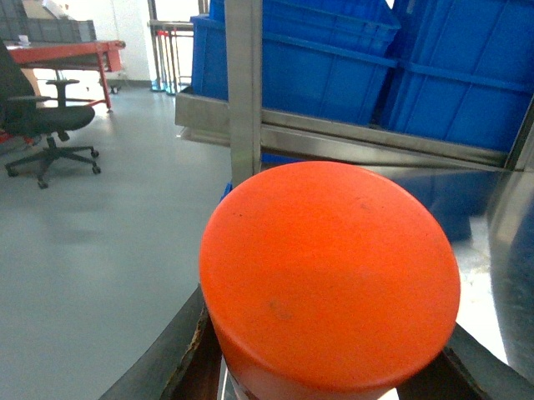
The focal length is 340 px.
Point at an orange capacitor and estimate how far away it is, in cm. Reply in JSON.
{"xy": [330, 275], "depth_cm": 6.0}
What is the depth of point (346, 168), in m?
0.073
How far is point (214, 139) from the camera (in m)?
0.775
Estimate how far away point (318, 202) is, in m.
0.066
